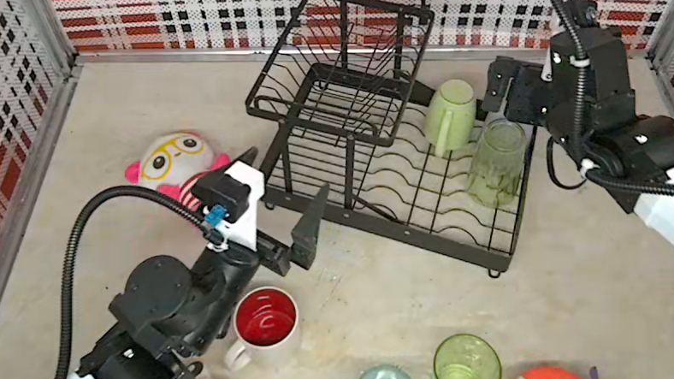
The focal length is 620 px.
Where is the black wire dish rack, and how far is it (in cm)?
(349, 145), 82.3 cm
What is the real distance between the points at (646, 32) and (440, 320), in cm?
73.3
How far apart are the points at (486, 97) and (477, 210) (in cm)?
33.1
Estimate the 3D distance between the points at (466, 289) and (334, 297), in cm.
19.7
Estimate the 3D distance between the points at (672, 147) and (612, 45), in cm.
10.2
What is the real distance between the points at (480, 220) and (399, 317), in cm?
20.3
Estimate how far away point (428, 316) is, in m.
0.90
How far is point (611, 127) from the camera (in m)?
0.57
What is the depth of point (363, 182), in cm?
101.8
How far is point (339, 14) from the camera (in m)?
1.00
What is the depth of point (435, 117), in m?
1.01
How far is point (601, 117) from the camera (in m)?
0.57
